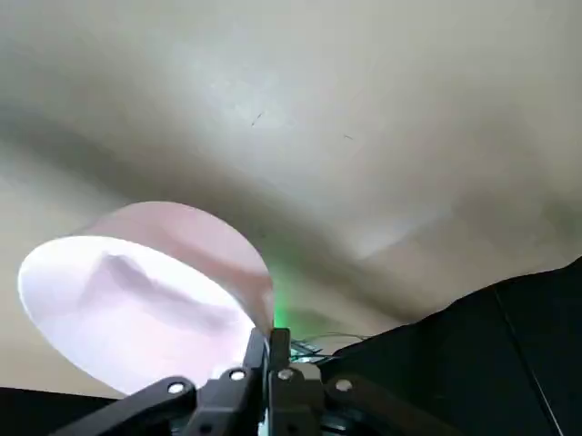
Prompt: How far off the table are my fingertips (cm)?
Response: The tips are 27.0 centimetres up.

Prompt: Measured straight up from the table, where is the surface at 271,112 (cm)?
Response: It's 0.0 centimetres up.

